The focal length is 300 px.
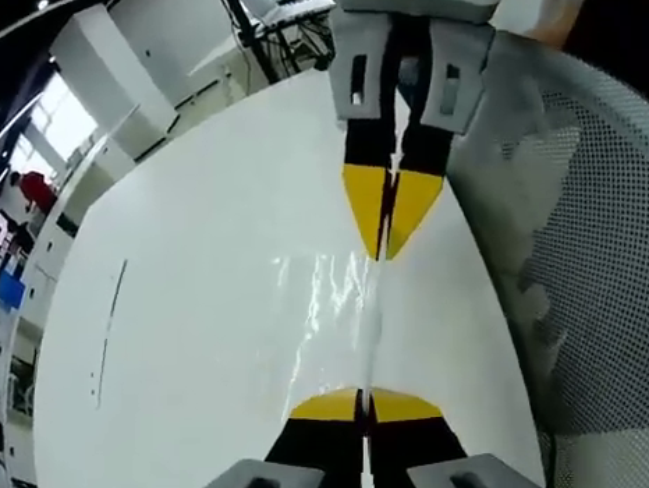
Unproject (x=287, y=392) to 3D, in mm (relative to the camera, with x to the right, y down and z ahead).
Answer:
(-36, 130, 236)

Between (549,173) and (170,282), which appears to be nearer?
(549,173)

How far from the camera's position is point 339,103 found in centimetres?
13.2

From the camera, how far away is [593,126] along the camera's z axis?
0.409 ft

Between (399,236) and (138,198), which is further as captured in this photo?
(138,198)

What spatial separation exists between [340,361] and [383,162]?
0.171 m

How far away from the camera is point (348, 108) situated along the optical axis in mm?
131

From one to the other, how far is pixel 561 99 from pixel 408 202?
0.529 ft

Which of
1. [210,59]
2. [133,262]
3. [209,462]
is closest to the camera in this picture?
[209,462]

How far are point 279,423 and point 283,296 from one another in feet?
0.412

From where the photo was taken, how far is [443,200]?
280 mm

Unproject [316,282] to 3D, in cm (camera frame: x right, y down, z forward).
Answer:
(-0.8, 3.7, 28.8)

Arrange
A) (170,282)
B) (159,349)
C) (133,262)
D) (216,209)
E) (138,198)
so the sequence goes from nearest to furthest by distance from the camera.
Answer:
(159,349) < (170,282) < (216,209) < (133,262) < (138,198)

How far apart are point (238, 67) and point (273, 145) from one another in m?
1.918

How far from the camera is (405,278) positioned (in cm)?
25.2

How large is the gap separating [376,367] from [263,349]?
113mm

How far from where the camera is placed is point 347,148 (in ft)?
0.447

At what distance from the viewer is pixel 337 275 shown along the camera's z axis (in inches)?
11.15

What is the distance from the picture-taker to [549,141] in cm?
17.0

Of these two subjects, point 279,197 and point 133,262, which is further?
point 133,262

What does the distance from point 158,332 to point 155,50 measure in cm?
480.6

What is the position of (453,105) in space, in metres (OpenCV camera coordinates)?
(0.057, -0.065, 0.116)

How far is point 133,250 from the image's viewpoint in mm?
507
